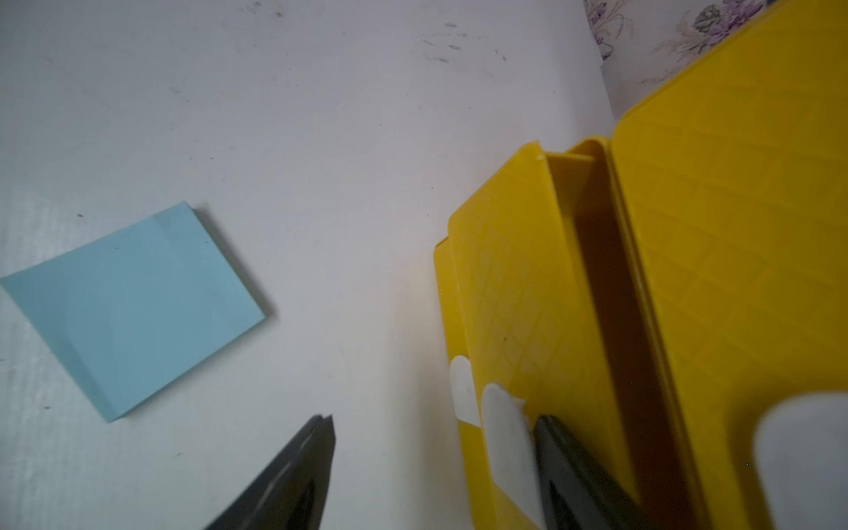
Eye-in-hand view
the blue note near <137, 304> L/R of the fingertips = left
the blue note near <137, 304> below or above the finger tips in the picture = above
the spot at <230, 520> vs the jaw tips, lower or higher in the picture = lower
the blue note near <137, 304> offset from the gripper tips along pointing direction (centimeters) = 6.6
